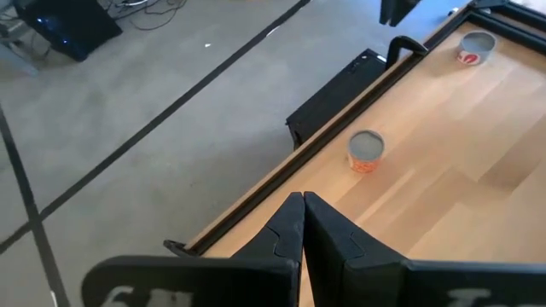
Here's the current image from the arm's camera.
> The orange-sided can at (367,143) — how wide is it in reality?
Maybe 6cm.
